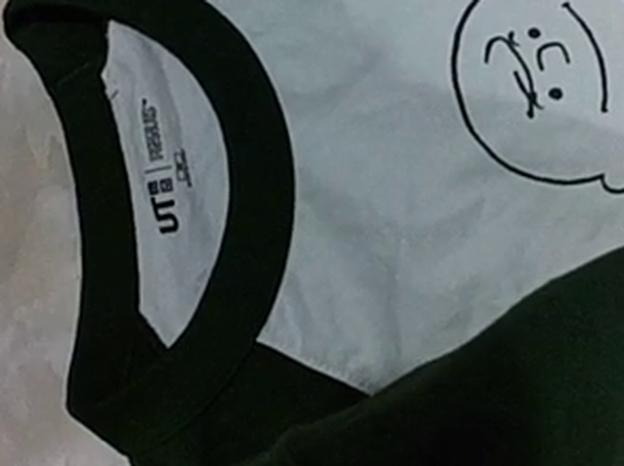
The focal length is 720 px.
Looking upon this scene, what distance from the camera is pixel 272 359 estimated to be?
0.26m

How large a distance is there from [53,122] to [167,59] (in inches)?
2.20

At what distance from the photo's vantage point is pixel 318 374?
0.26 meters

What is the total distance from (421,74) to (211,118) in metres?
0.08

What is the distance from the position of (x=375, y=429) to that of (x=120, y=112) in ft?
0.70

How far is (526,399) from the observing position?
0.10m

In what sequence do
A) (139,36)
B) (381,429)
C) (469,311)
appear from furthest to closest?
(139,36) > (469,311) > (381,429)

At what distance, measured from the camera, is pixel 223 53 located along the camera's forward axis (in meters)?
0.28

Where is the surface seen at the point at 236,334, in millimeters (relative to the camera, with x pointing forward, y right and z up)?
(264, -28, -38)

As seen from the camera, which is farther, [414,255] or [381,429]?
[414,255]

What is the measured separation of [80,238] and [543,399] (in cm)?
21.7

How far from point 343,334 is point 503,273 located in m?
0.06

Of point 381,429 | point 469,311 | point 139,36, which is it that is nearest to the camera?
point 381,429

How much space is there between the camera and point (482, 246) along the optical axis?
0.26 metres

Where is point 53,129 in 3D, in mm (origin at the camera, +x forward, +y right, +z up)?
(284, -108, 40)

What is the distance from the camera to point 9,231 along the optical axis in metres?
0.28

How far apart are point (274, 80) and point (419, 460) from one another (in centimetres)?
20.3

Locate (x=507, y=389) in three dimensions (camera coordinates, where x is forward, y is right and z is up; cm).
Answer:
(9.8, 2.7, -2.3)

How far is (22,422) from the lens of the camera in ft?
0.89

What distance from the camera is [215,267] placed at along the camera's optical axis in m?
0.27

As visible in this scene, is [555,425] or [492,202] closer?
[555,425]

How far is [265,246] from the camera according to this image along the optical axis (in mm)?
267
